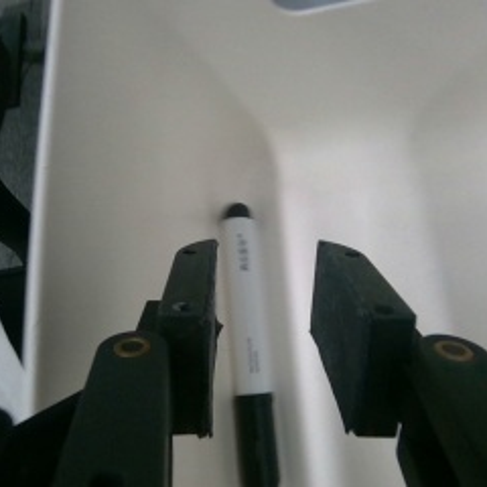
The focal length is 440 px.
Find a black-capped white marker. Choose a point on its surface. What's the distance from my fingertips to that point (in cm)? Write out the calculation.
Where the fingertips would meet: pixel (258, 269), depth ≈ 11.2 cm
Black-capped white marker: pixel (242, 262), depth ≈ 20.4 cm
Ahead = object depth - fingertip depth = 20.4 - 11.2 = 9.2 cm
Right of the fingertips ≈ 0.0 cm
Down from the fingertips ≈ 0.2 cm
Total distance = √(ahead² + right² + down²) = √(9.2² + 0.0² + 0.2²) = 9.2 cm
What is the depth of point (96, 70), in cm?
10.9
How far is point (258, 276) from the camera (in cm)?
20.4
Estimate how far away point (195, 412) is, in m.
0.075
